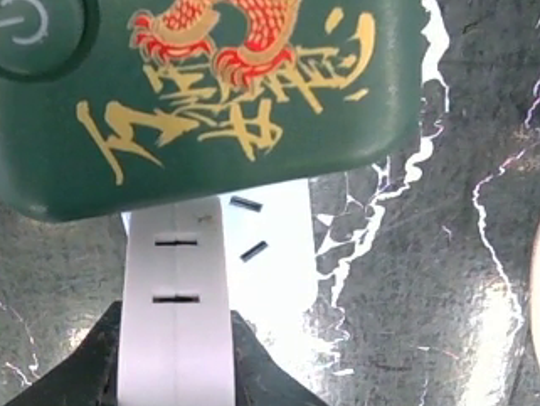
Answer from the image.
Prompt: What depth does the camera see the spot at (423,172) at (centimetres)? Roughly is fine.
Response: Depth: 19 centimetres.

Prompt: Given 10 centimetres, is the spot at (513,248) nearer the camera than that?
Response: Nope

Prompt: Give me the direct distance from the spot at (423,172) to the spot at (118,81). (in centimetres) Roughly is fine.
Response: Close to 13 centimetres.

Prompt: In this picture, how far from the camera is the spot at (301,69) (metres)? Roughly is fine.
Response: 0.08 metres, roughly.

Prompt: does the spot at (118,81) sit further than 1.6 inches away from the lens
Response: Yep

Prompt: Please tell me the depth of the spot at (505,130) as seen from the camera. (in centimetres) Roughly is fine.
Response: Approximately 18 centimetres.

